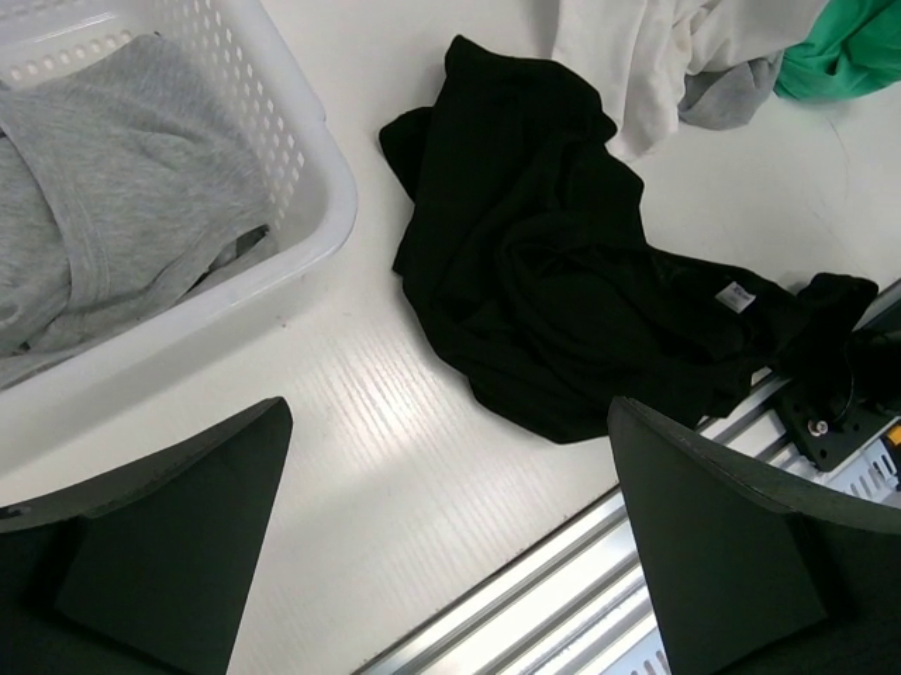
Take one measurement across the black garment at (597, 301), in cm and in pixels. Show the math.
Physical size ≈ 29.3 cm
Edge pixels: (400, 117), (720, 416)
Size in the image = sqrt((720 - 400)^2 + (416 - 117)^2) = 438 px
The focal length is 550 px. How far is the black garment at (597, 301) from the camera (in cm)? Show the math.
Distance from the camera = focal length * physical size / size in the image = 550 * 29.3 / 438 = 36.8 cm
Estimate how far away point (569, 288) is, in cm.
34.6
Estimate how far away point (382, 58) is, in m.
0.392
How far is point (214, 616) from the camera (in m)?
0.105
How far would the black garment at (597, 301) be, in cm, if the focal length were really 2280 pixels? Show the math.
Distance from the camera = focal length * physical size / size in the image = 2280 * 29.3 / 438 = 152.5 cm
